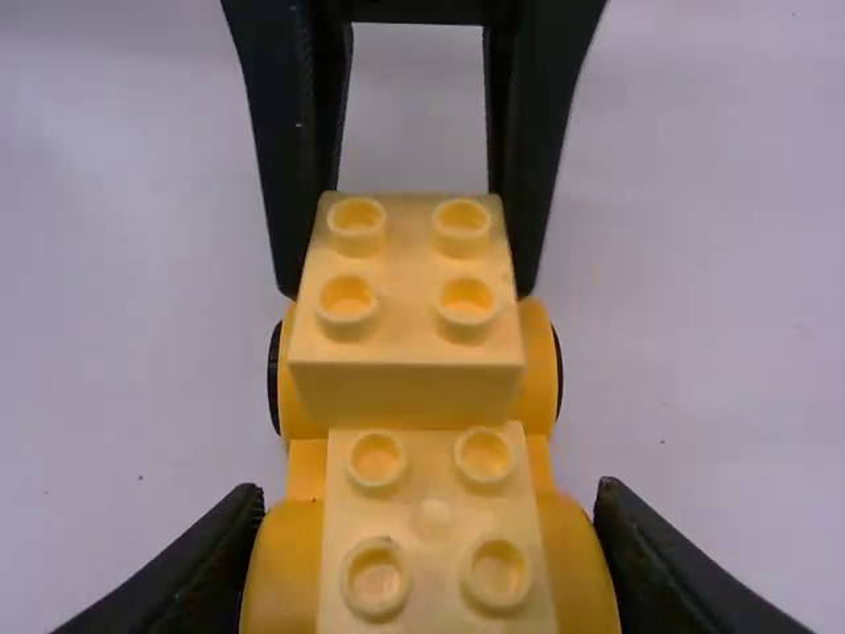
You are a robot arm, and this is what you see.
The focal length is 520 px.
The alignment correction needed for the yellow brick at x=407, y=383 in the gripper's own frame is 0.3 centimeters to the left and 3.2 centimeters up.
Along the camera's viewing axis, the yellow brick at x=407, y=383 is 7.5 centimeters out.
